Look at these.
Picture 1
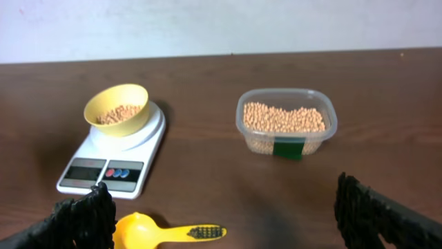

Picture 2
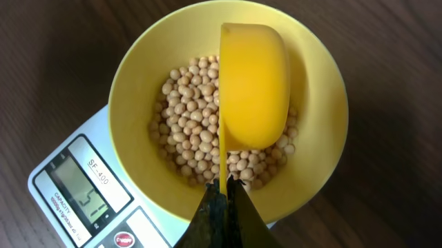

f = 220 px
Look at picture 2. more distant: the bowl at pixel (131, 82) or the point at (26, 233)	the point at (26, 233)
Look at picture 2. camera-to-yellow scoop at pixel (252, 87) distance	3.7 inches
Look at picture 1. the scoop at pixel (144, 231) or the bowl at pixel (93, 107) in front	the scoop
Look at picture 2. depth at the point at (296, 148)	5.3 inches
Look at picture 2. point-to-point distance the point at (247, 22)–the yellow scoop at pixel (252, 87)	2.2 inches
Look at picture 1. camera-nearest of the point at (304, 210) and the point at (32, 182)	the point at (304, 210)
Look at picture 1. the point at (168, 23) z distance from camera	25.2 inches
